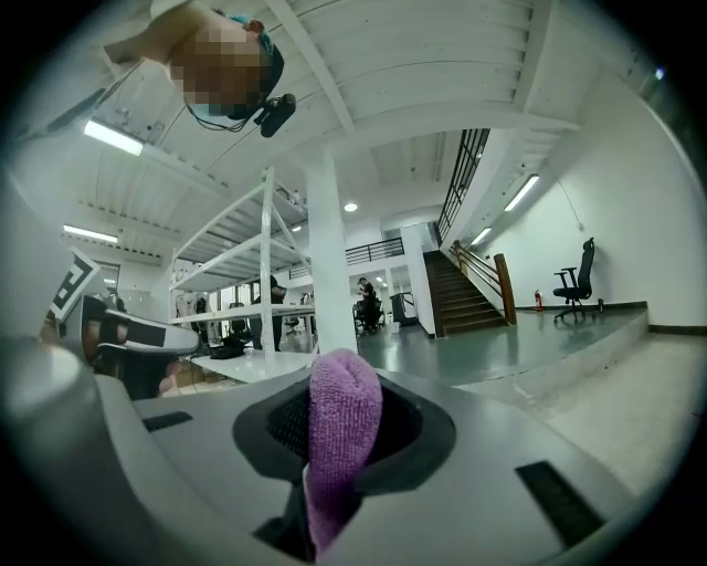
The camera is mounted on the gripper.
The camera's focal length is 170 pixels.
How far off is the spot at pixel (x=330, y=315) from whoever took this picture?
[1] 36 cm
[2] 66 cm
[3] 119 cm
3
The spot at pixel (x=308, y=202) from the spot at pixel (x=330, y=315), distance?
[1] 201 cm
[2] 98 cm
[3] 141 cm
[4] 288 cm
2
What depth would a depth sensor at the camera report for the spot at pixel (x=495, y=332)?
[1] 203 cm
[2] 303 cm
1
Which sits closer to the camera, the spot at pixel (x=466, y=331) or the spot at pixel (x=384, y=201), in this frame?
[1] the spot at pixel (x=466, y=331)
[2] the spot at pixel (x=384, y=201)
1
